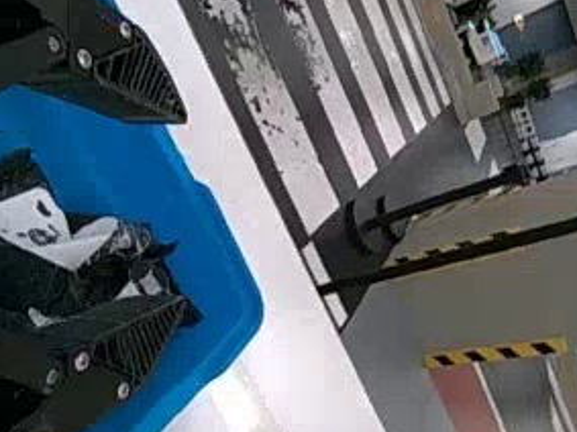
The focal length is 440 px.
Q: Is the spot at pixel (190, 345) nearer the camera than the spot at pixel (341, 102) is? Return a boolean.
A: True
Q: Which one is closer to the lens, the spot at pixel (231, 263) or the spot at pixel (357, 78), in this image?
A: The spot at pixel (231, 263).
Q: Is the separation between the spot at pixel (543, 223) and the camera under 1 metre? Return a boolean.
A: False
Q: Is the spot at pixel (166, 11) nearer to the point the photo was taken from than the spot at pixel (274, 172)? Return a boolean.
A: True
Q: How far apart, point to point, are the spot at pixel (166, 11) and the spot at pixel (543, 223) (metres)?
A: 2.12 metres.
